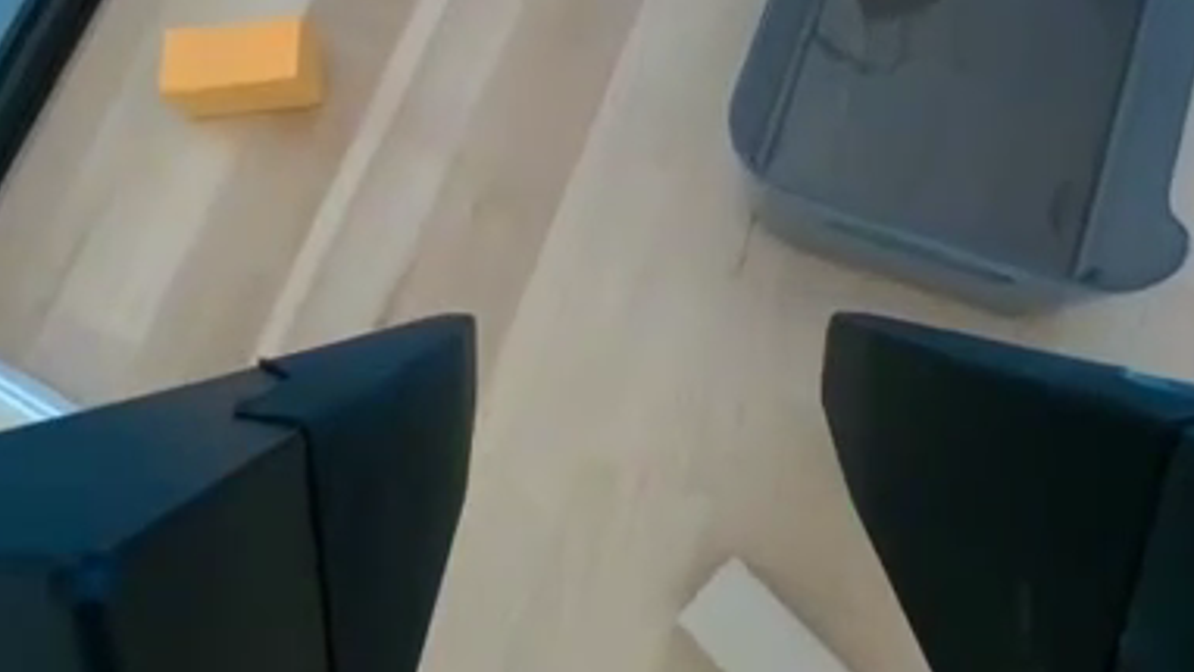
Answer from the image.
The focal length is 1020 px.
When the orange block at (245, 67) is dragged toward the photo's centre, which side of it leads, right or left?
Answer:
right
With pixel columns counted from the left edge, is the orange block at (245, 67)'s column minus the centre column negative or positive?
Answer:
negative
